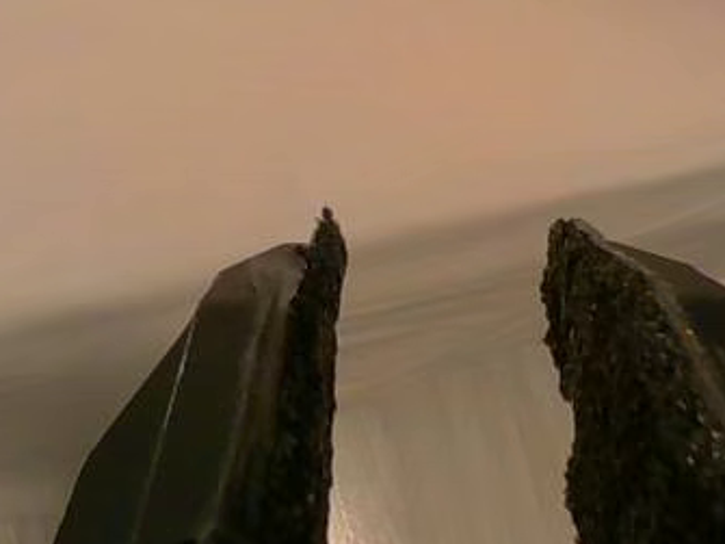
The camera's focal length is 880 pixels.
1. Say the depth of the surface at (360,33).
(1) 19.8 cm
(2) 31.2 cm
2
2. Say the depth of the surface at (622,516).
(1) 3.9 cm
(2) 8.1 cm
2
3. Say the depth of the surface at (89,493).
(1) 6.8 cm
(2) 11.5 cm
(3) 4.0 cm
(4) 19.4 cm
1
4. Say the depth of the surface at (654,300).
(1) 17.3 cm
(2) 7.9 cm
(3) 38.0 cm
2
